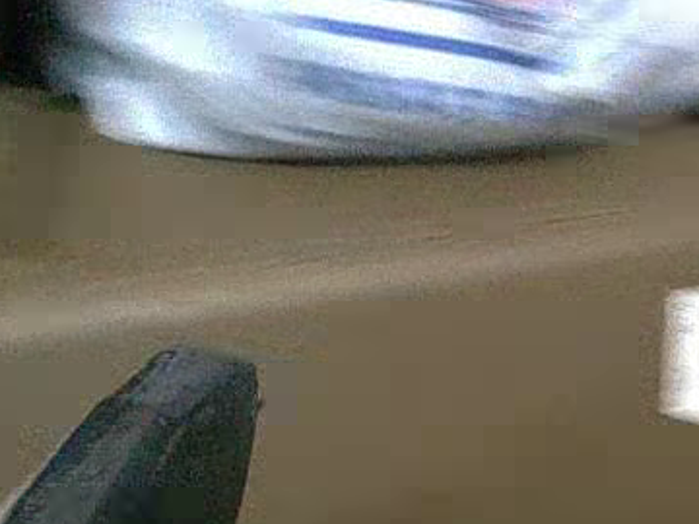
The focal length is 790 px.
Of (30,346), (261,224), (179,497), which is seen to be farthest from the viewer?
(261,224)

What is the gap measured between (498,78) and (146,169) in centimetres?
15.2

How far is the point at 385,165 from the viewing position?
0.342m

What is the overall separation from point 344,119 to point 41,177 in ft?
0.411

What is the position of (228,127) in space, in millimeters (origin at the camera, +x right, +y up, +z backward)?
(-47, 53, -328)

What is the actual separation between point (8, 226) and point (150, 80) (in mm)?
79

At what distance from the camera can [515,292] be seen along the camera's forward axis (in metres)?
0.251

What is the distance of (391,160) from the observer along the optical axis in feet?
1.113

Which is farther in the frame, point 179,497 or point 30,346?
point 30,346

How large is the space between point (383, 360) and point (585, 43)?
15.4 centimetres

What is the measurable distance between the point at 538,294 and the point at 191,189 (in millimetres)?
153

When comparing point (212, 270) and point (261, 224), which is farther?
point (261, 224)

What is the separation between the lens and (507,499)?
0.889 feet

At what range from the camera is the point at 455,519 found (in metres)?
0.269

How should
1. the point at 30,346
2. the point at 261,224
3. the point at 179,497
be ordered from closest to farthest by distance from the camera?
the point at 179,497 → the point at 30,346 → the point at 261,224

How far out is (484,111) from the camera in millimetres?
313

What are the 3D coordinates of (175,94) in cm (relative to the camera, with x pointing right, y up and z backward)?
(-6.8, 6.6, -32.9)

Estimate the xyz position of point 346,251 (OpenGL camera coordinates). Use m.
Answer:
(0.000, 0.003, -0.257)

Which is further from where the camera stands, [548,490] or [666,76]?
[666,76]

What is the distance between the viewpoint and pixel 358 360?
0.811 feet

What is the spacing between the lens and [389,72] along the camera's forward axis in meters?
0.308

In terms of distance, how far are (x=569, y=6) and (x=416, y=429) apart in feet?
0.559

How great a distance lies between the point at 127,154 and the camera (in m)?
0.361
